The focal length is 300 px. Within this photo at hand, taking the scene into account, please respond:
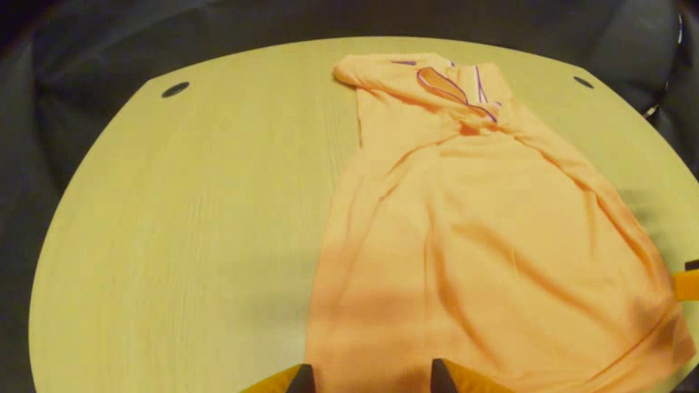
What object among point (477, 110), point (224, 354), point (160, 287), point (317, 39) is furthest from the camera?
point (317, 39)

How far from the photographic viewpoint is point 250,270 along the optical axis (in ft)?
0.67

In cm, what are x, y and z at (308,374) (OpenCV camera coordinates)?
(-2.3, 10.0, 12.0)

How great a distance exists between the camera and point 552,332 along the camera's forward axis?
0.15m

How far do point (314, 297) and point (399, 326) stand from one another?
61 millimetres

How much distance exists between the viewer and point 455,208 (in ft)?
0.75

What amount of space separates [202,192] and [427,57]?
1.402 ft

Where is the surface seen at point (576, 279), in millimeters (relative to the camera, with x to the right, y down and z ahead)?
(190, 69, 179)

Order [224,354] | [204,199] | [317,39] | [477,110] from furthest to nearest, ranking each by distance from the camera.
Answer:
[317,39]
[477,110]
[204,199]
[224,354]

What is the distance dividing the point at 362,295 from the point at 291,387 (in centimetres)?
9.2

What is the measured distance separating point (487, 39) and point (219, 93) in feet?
1.98

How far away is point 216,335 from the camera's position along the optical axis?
0.17 m

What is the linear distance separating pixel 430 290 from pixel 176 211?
0.25 metres

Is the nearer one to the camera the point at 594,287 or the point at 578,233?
the point at 594,287

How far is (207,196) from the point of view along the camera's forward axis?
0.26 m

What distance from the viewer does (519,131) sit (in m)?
0.30

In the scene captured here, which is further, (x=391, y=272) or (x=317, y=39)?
(x=317, y=39)

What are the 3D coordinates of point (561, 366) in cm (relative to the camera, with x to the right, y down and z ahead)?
(15.3, 13.1, 13.2)

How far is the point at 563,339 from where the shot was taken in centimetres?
14.7

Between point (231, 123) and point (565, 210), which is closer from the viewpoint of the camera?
point (565, 210)

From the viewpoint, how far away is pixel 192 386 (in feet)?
0.46

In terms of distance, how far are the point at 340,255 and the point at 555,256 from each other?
180 mm

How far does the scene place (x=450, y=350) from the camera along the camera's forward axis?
0.15 meters
